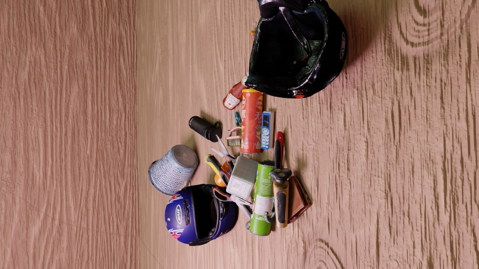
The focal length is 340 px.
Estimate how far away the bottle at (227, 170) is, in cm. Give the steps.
Edges: (234, 155), (221, 187)
True span across the line of sight ≈ 13.5 cm
Apparent span = sqrt((234 - 221)^2 + (187 - 155)^2) = 35 px
Distance from the camera = focal length * true span / apparent span = 340 * 13.5 / 35 = 131.1 cm
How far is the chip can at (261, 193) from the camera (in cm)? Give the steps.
Edges: (269, 160), (258, 235)
True span across the line of sight ≈ 24.0 cm
Apparent span = sqrt((269 - 258)^2 + (235 - 160)^2) = 76 px
Distance from the camera = focal length * true span / apparent span = 340 * 24.0 / 76 = 107.4 cm
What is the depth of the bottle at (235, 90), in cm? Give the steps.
Edges: (248, 72), (224, 106)
True span across the line of sight ≈ 15.2 cm
Apparent span = sqrt((248 - 224)^2 + (106 - 72)^2) = 42 px
Distance from the camera = focal length * true span / apparent span = 340 * 15.2 / 42 = 123.0 cm
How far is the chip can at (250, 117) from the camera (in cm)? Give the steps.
Edges: (251, 88), (251, 153)
True span across the line of sight ≈ 21.8 cm
Apparent span = 153 - 88 = 65 px
Distance from the camera = focal length * true span / apparent span = 340 * 21.8 / 65 = 114.0 cm
